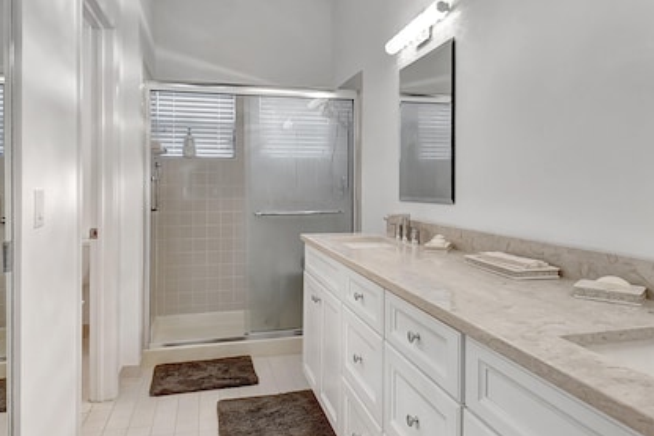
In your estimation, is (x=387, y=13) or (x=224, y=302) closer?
(x=387, y=13)

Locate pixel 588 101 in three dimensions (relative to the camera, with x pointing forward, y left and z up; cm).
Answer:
(134, -76, 34)

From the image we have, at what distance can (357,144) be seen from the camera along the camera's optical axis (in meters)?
3.42

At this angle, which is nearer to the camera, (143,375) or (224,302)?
(143,375)

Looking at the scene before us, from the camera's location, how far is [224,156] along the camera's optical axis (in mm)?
3697

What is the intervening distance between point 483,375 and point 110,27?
2.54 meters

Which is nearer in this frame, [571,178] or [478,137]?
[571,178]

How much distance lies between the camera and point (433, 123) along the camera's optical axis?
2.27 meters

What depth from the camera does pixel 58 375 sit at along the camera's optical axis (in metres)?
1.59

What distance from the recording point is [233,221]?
13.0 feet

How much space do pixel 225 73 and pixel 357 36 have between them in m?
1.20

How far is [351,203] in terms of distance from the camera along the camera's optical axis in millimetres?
3548

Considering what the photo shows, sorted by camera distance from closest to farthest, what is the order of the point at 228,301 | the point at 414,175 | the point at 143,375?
the point at 414,175 → the point at 143,375 → the point at 228,301

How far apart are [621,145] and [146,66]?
3.04 m

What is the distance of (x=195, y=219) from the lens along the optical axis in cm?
391

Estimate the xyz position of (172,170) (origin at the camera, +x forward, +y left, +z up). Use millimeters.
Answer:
(3727, 1237, 380)

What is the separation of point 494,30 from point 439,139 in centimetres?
56

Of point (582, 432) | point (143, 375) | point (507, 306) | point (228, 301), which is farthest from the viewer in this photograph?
point (228, 301)

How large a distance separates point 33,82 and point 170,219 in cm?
264

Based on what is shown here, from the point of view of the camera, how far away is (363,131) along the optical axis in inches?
130

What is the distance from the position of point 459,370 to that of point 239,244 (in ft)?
10.2

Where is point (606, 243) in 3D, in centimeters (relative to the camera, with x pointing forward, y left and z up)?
(130, -78, -7)

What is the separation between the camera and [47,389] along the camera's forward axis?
148cm
